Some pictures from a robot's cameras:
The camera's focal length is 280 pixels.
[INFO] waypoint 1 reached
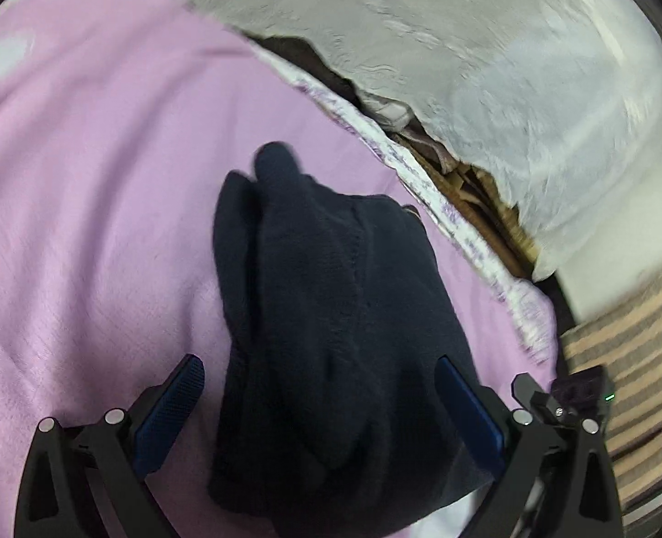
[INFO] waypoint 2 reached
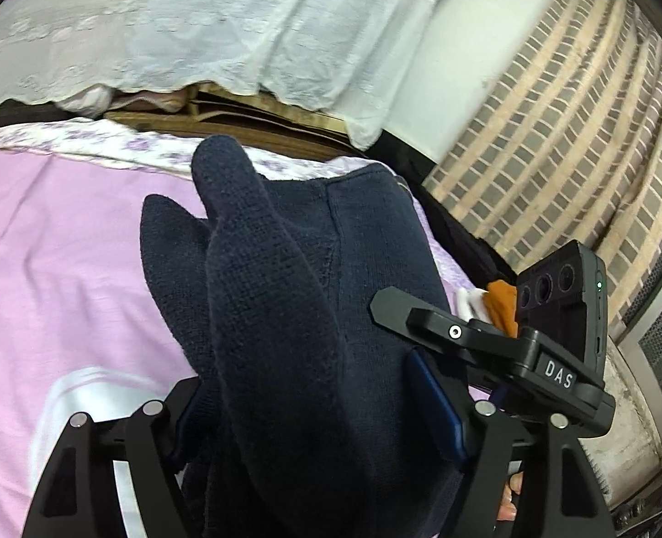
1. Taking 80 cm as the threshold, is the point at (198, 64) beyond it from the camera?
nope
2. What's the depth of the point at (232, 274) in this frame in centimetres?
~7.3 cm
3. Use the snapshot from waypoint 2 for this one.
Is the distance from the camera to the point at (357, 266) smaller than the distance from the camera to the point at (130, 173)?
yep
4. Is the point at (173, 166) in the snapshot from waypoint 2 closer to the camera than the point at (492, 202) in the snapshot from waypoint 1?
yep
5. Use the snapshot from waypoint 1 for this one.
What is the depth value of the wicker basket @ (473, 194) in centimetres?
~58.1 cm
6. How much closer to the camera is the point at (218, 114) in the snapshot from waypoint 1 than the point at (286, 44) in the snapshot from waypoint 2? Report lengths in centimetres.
25.2 cm
